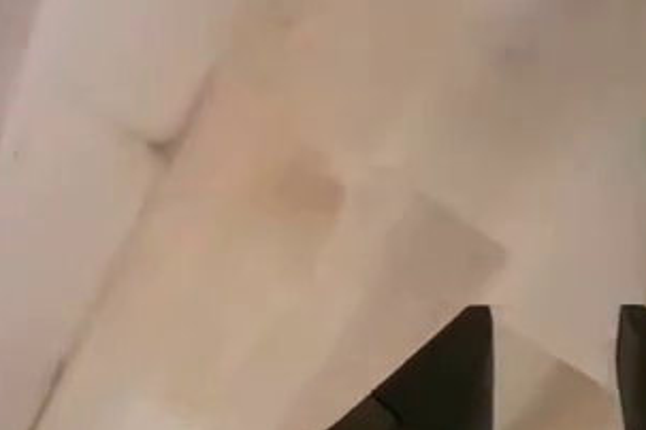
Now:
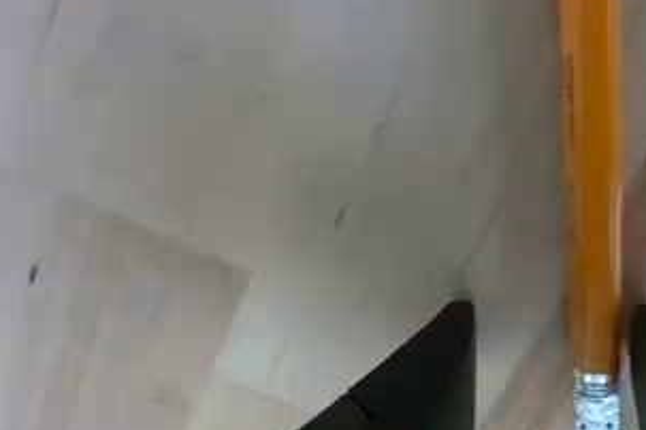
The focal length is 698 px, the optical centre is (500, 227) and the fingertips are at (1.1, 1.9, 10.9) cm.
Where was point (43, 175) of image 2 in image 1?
[412, 175]
